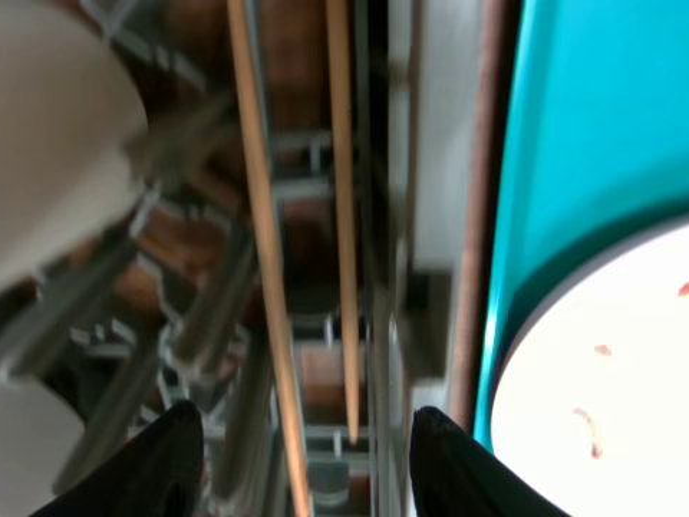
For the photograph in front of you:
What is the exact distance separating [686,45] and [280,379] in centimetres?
18.6

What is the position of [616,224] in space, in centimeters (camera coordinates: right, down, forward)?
(10.8, -1.3, 19.4)

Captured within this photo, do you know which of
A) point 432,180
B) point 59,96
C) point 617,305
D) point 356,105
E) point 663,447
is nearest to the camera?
point 432,180

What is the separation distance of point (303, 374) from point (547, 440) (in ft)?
0.408

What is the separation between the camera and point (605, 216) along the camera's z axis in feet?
0.631

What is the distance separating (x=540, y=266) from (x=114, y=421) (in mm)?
182

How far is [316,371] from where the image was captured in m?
0.217

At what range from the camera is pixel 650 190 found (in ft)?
0.616

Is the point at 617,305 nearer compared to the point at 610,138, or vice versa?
the point at 610,138

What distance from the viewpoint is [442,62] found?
0.073m

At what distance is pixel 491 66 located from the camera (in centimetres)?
16.6

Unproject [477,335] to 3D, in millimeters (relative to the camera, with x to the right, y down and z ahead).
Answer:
(60, 35, 216)

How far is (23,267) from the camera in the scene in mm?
103

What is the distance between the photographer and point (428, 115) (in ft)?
0.252

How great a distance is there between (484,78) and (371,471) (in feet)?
0.628

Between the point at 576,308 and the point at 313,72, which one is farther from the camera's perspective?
the point at 576,308

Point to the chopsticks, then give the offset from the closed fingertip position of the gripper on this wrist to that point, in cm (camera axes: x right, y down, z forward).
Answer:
[261, 216], offset (-2.0, -4.8, 6.1)

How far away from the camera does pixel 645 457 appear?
0.794 ft
